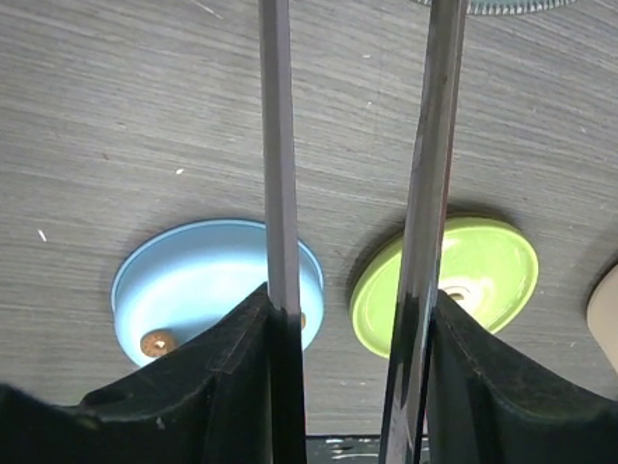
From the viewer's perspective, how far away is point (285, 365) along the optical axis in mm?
119

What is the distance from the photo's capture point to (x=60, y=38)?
20.2cm

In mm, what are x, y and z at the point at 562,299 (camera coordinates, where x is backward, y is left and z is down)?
(-369, -177, 47)

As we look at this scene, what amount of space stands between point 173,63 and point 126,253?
100mm

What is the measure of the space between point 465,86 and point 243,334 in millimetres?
181

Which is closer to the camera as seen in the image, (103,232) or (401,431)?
(401,431)

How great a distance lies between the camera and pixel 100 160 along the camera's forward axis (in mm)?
237

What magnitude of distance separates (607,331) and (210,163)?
286 mm

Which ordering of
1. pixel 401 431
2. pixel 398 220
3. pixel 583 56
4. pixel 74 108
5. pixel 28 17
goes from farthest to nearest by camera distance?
1. pixel 398 220
2. pixel 583 56
3. pixel 74 108
4. pixel 28 17
5. pixel 401 431

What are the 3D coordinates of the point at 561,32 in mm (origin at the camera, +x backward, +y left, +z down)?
(-233, -111, -88)

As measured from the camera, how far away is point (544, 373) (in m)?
0.084

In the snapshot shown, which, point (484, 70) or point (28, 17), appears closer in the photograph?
point (28, 17)

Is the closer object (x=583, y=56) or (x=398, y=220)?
(x=583, y=56)

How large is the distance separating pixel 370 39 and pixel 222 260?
0.118 m

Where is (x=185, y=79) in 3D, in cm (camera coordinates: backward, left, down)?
(-22.0, 4.8, -6.0)

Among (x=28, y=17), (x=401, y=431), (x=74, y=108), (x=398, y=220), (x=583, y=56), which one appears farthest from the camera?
(x=398, y=220)

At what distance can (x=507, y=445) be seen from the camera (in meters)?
0.061

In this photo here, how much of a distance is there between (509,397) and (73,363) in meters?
0.296

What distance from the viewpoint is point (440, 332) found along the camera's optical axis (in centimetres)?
10.7

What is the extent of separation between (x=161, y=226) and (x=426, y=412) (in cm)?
17.7

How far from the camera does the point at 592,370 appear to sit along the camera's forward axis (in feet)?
1.467

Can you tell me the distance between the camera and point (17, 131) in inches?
8.76

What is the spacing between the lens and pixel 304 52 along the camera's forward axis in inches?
8.68
